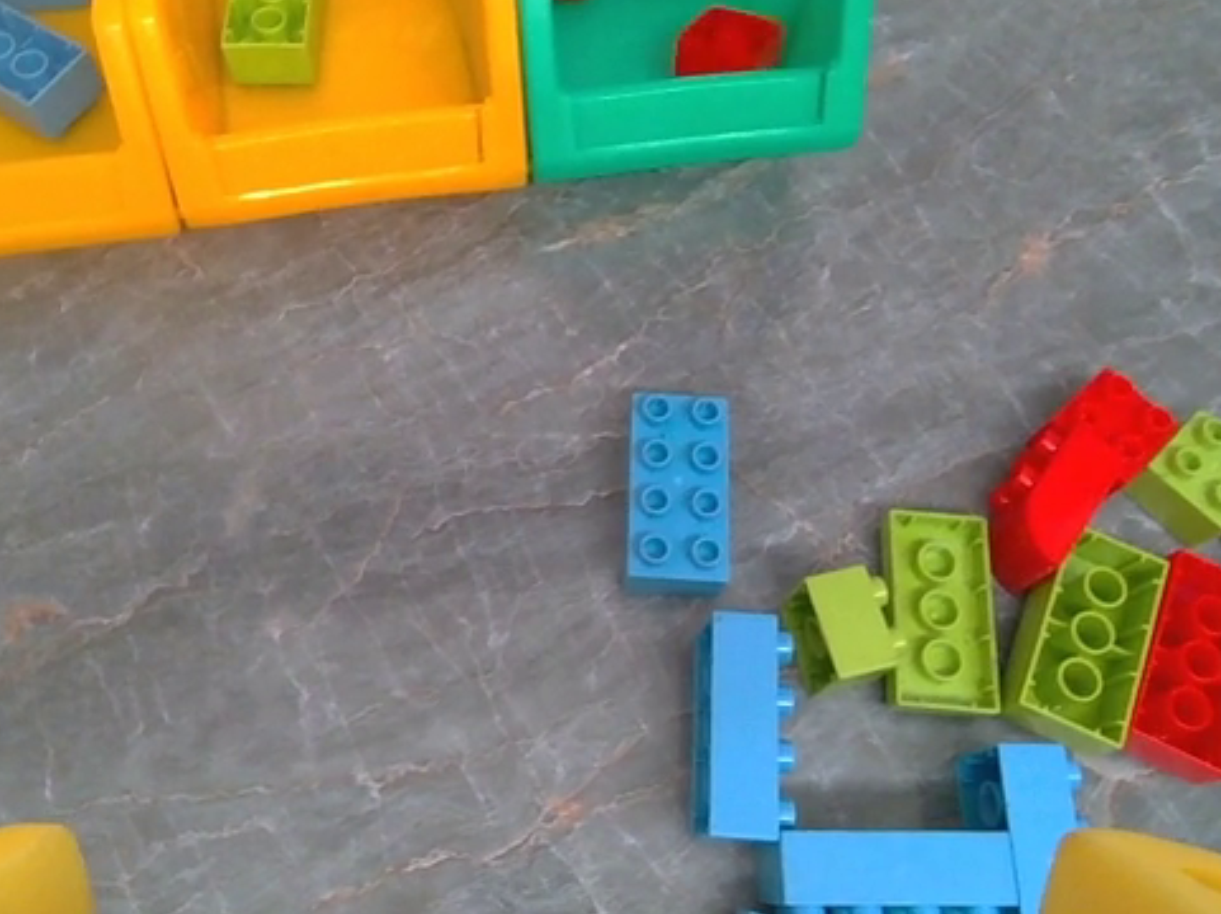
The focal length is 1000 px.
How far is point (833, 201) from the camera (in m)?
0.385
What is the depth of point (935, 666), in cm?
31.2
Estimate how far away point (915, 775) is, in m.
0.307
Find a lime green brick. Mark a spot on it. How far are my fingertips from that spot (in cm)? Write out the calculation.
Where the fingertips would meet: at (563, 874), depth ≈ 9.4 cm
Lime green brick: at (272, 3), depth ≈ 38.0 cm
Ahead = object depth - fingertip depth = 38.0 - 9.4 = 28.6 cm
Right of the fingertips ≈ -10.8 cm
Down from the fingertips ≈ -22.7 cm
Straight-line distance = √(ahead² + right² + down²) = √(28.6² + (-10.8)² + (-22.7)²) = 38.1 cm
